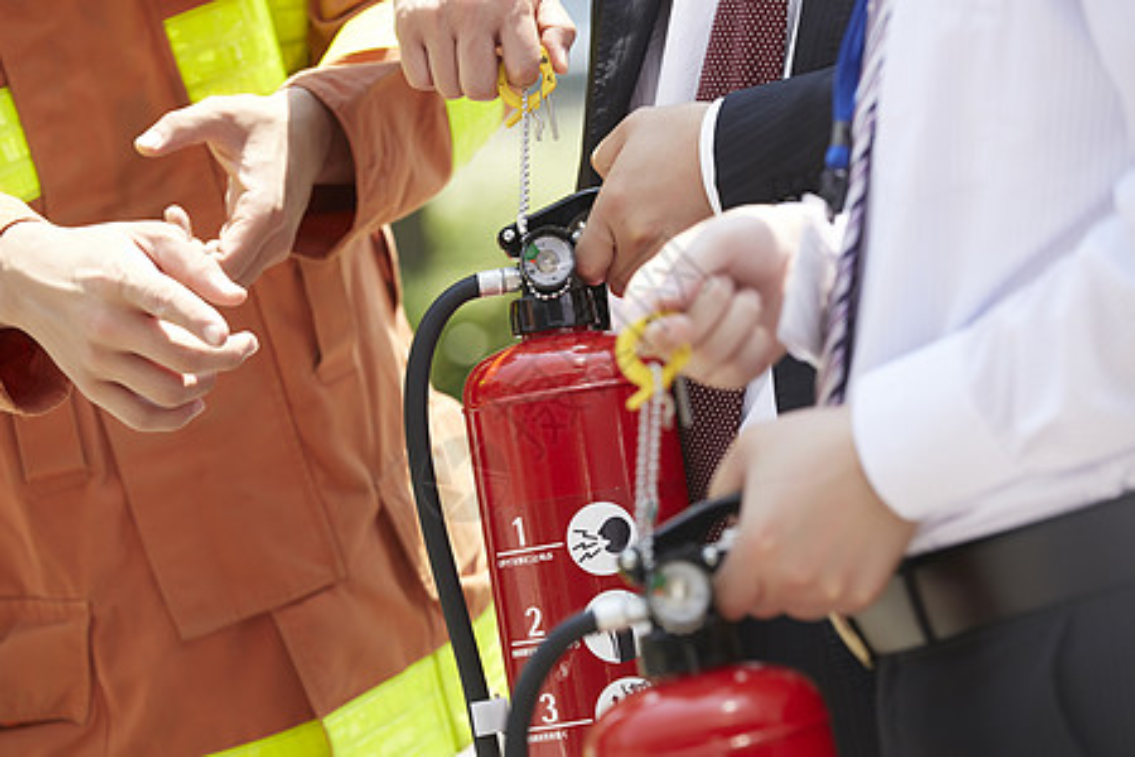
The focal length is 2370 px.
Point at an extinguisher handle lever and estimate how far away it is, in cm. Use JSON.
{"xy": [692, 528], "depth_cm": 129.2}
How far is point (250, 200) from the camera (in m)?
1.851
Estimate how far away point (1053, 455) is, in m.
1.224
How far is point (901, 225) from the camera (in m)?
1.288
